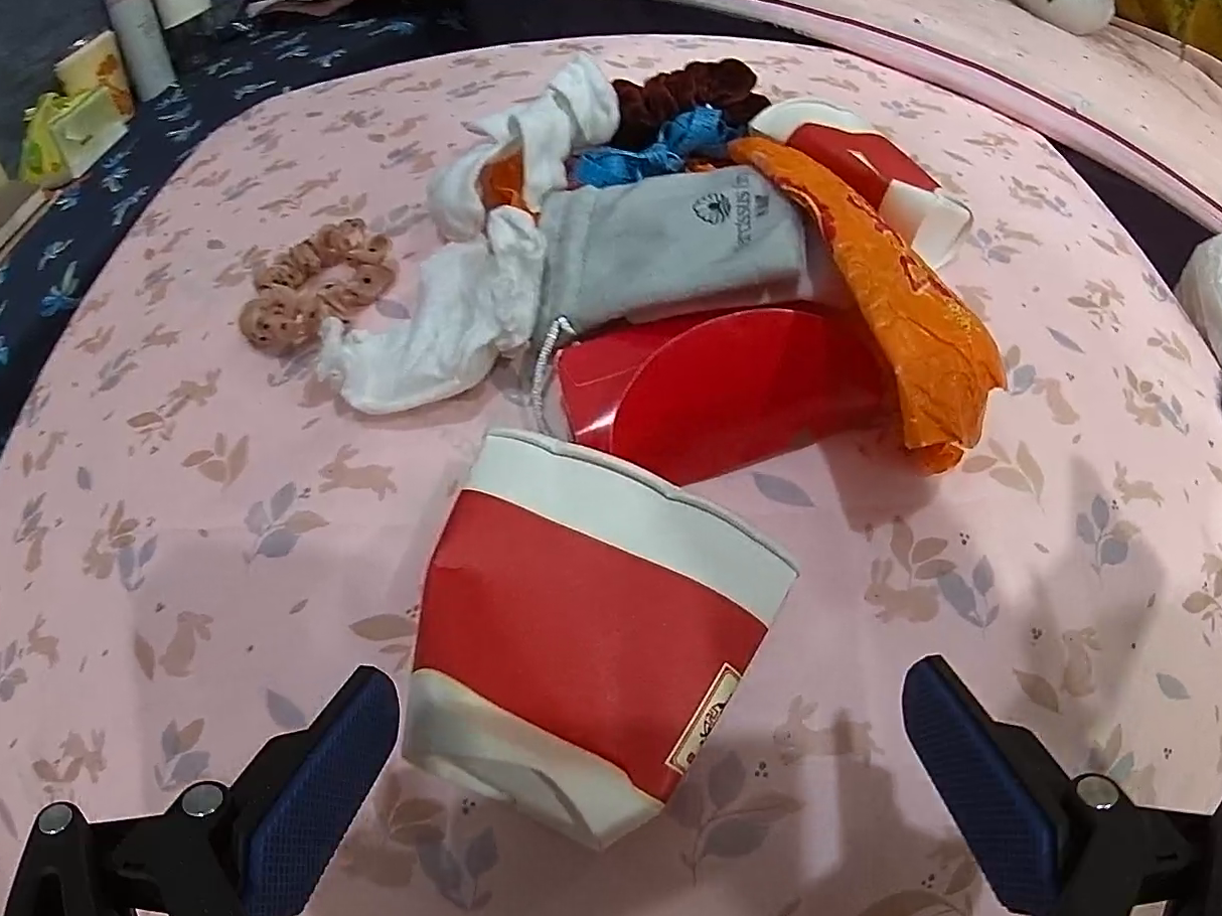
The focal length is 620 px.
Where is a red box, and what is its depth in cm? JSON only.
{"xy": [725, 395], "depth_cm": 17.4}
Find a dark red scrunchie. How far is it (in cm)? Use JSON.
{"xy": [695, 93], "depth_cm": 23.7}
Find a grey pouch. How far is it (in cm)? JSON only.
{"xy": [674, 244], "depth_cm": 18.3}
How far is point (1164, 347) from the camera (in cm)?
23.1
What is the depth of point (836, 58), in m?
0.378
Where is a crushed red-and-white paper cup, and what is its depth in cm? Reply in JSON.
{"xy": [589, 636], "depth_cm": 13.2}
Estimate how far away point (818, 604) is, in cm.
16.9
